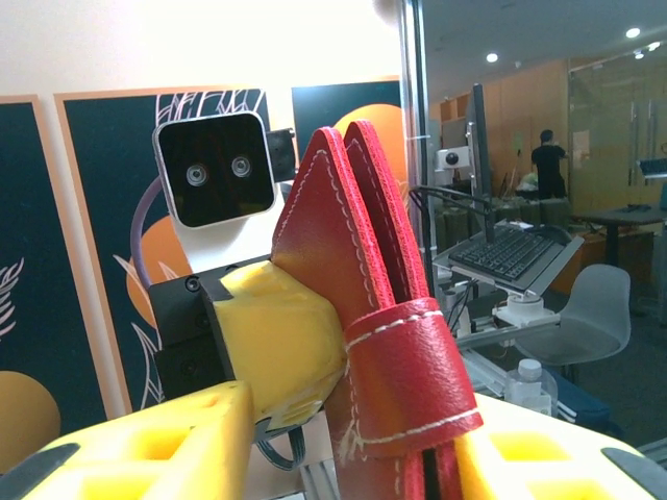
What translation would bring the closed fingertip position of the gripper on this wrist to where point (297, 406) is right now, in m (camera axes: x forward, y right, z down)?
(0.018, -0.011, 0.008)

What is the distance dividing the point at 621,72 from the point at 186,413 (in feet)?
15.066

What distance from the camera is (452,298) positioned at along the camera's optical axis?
82.7cm

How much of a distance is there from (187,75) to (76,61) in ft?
0.517

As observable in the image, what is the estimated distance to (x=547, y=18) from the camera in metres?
3.419

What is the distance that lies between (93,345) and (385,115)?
2.127 feet

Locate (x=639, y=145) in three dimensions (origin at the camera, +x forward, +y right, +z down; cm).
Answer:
(353.1, 266.6, -92.7)

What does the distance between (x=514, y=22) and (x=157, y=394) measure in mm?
3849

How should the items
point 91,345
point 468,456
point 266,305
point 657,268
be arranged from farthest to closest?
point 657,268 > point 91,345 > point 266,305 > point 468,456

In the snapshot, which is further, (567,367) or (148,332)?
(567,367)

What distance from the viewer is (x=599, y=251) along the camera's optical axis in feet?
11.108

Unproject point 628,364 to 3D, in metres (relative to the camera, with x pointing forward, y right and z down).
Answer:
(2.543, 1.855, 0.697)

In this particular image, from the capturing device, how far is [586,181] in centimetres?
383.7

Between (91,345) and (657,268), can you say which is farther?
(657,268)

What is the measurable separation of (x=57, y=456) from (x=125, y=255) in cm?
68.6

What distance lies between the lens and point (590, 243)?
11.147ft

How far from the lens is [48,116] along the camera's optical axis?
0.615 metres

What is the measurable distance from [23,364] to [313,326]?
0.772 m

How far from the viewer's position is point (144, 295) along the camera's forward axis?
69.5 cm

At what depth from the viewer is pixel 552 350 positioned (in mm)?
1397

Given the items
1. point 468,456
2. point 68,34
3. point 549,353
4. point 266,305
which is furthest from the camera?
point 549,353

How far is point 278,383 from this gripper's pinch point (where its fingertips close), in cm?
1.7

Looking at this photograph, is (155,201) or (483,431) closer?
(483,431)

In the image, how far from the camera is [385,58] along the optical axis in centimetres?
74.1

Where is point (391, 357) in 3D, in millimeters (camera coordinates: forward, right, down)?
(68, 10, 18)

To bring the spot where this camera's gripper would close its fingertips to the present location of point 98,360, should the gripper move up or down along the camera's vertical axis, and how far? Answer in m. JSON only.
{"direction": "down", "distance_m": 0.150}

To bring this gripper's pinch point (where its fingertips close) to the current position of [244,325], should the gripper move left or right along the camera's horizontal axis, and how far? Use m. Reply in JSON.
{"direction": "left", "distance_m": 0.024}
